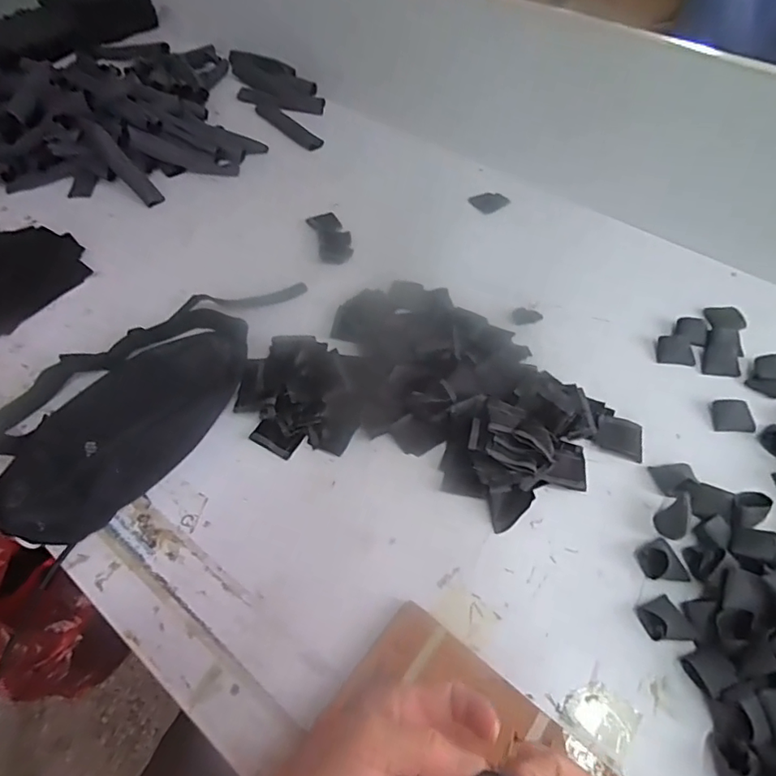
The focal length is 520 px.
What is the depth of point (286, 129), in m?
0.998
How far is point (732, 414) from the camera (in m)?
0.591
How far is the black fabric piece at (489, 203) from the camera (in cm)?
86.8
